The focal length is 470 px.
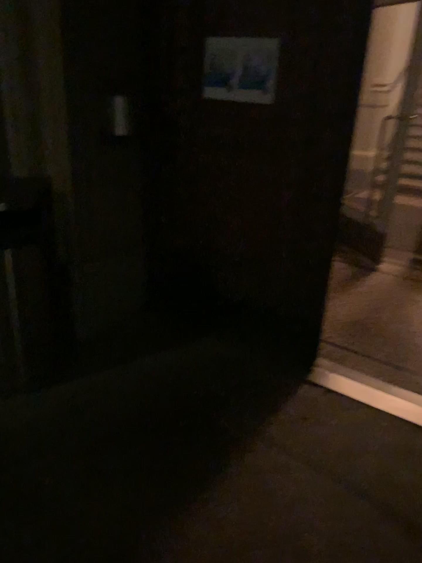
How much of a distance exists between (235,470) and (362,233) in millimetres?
2737

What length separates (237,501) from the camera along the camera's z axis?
1851 millimetres

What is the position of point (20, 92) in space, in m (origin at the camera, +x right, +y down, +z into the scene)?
(-0.96, -0.92, 2.37)

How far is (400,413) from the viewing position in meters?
2.36

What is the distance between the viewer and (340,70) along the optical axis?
2076mm

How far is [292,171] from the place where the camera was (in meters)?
2.37

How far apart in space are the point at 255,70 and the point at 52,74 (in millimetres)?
1001

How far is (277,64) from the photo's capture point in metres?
2.25

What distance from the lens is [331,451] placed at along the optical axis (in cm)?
212

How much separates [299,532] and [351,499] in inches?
11.2

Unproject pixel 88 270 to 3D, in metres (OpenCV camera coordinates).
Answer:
(-0.74, -0.03, 2.85)

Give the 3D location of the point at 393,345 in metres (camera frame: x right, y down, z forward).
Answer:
(1.19, 0.45, 3.05)

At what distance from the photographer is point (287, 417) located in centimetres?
232

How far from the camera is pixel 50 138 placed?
2432mm

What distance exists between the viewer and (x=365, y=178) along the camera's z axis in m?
3.98

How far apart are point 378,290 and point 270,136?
1.95m
